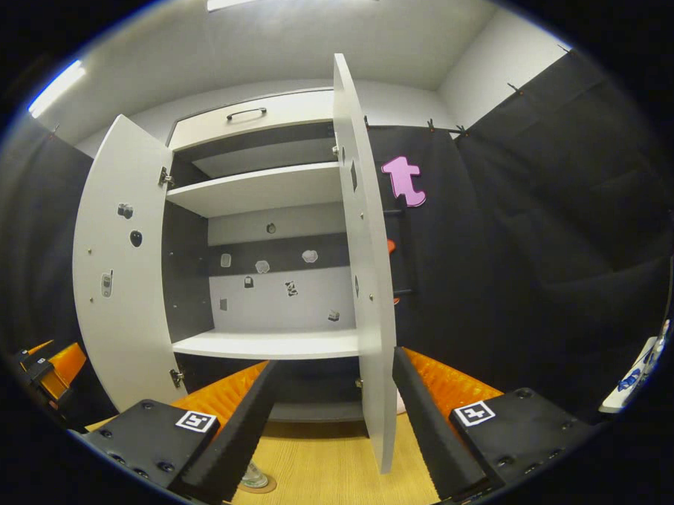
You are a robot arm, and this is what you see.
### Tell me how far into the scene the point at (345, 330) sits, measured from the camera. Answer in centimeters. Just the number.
69.4

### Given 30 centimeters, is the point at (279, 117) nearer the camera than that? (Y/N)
N

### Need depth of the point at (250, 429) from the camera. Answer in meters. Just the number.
0.075

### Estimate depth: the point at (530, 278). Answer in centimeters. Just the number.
74.7

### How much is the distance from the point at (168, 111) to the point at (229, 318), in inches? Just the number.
74.0

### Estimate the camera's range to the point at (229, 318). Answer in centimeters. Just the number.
75.3

